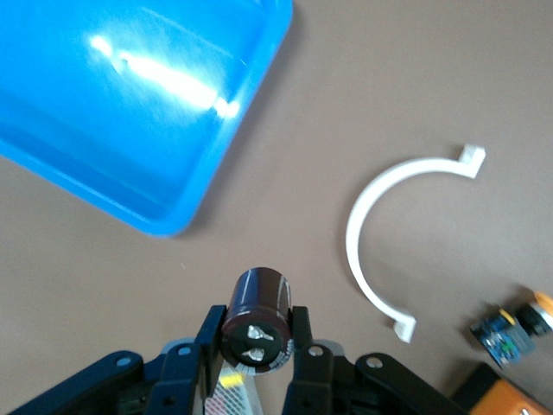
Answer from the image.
Input: What is the longest dimension of the capacitor located at (257, 319), in inches?
Output: 1.9 in
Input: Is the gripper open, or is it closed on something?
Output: The gripper is closed on a dark cylindrical object.
Input: Of the blue tray located at (130, 112) and the capacitor located at (257, 319), which one is farther from the camera?
Output: the blue tray
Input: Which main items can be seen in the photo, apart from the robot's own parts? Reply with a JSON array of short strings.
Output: ["blue tray", "white curved piece", "dark cylinder with metal terminals", "small blue circuit board"]
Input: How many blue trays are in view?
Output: Just one
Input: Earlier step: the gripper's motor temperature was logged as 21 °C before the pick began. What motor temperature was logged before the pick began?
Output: 21 °C
